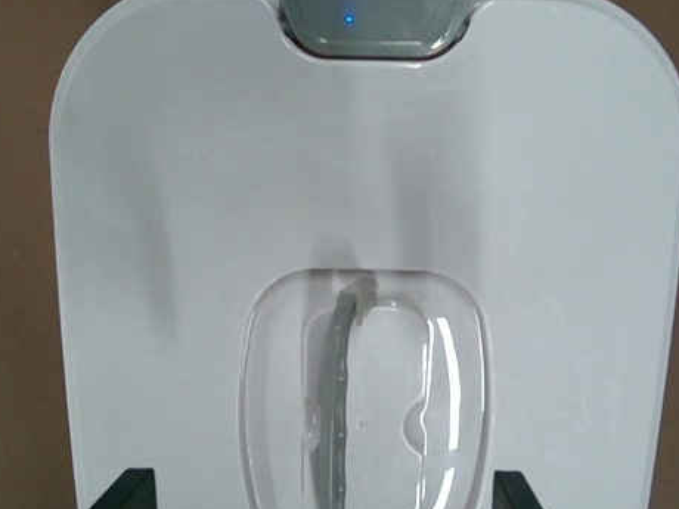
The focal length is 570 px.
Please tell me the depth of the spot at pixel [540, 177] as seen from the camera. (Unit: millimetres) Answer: 205 millimetres
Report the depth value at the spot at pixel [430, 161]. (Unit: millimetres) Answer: 206 millimetres
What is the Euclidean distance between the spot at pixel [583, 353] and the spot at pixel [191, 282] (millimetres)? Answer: 153 millimetres
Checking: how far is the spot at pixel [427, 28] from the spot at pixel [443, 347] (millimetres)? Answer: 114 millimetres
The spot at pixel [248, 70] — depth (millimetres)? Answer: 203 millimetres
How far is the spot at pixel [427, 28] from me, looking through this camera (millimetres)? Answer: 195 millimetres
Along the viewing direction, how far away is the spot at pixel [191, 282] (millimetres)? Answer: 218 millimetres
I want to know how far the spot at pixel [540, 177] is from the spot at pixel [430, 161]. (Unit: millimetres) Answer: 40 millimetres
